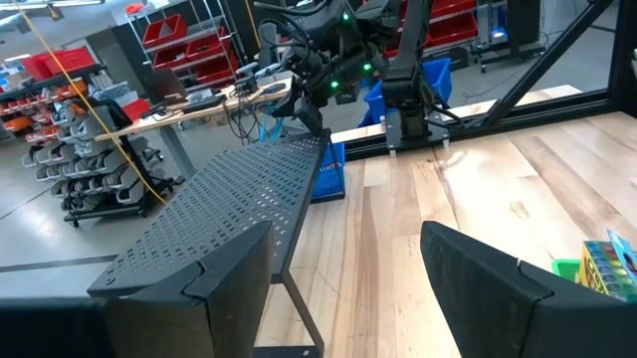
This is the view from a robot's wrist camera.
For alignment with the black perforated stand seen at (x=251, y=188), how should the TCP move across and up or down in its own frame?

102 millimetres left and 95 millimetres down

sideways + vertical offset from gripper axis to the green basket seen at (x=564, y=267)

210 millimetres right and 116 millimetres down

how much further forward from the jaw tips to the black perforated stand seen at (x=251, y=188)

~294 millimetres

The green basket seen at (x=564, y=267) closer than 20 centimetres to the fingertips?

no

